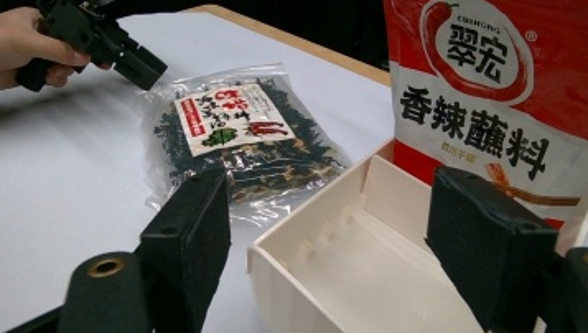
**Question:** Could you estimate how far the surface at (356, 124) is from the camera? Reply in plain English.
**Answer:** Seen from the camera, the surface at (356, 124) lies at a depth of 16.5 inches.

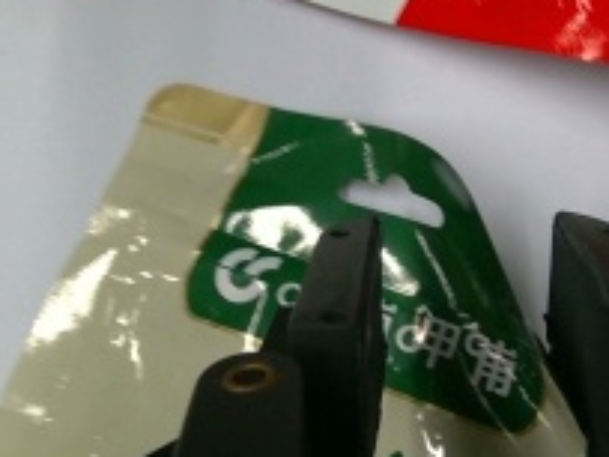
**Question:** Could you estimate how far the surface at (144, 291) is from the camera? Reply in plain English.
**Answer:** Seen from the camera, the surface at (144, 291) lies at a depth of 5.6 inches.

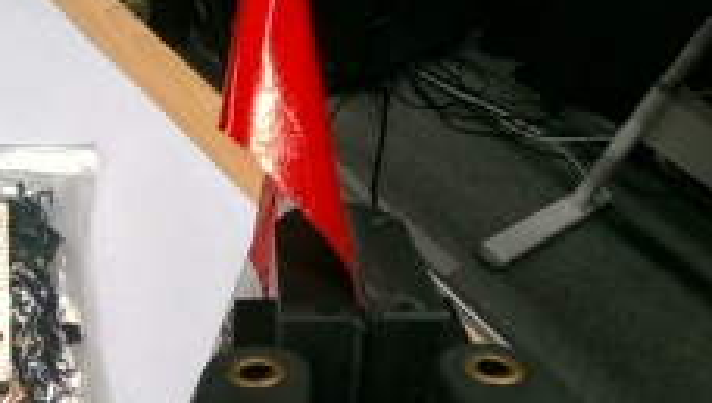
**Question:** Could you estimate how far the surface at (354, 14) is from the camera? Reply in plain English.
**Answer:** Seen from the camera, the surface at (354, 14) lies at a depth of 66.6 inches.

